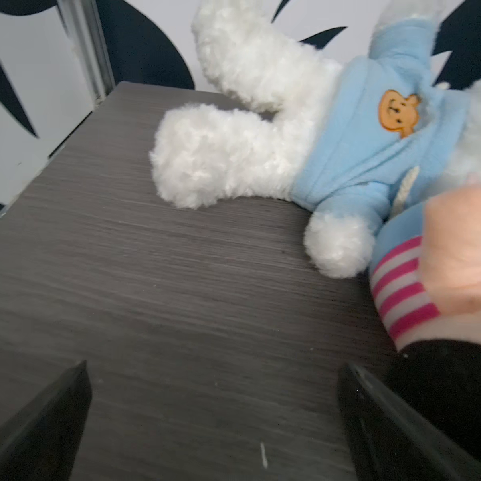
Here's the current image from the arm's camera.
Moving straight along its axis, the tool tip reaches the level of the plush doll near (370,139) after 12.0 centimeters.
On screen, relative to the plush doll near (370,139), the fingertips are lower.
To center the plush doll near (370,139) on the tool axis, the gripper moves 10.7 centimeters to the right and 5.9 centimeters up.
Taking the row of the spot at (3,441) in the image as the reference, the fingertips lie above it.
